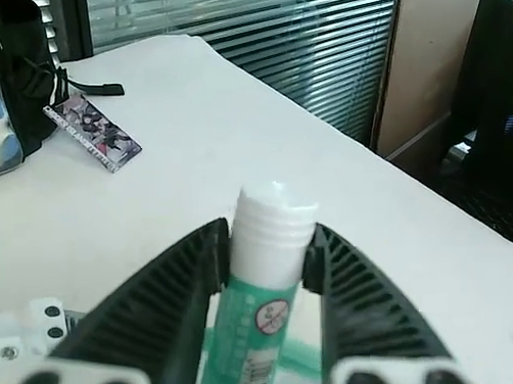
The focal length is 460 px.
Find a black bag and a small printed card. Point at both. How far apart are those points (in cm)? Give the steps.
Black bag: at (15, 52), depth ≈ 42.8 cm
Small printed card: at (93, 132), depth ≈ 44.0 cm
Gap across the image ≈ 9.9 cm
Depth gap = 44.0 − 42.8 = 1.2 cm
Total distance = √(gap across the image² + depth gap²) = √(9.9² + 1.2²) = 10.0 cm
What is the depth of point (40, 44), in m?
0.446
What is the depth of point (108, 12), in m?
0.702
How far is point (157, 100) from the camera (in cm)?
51.5
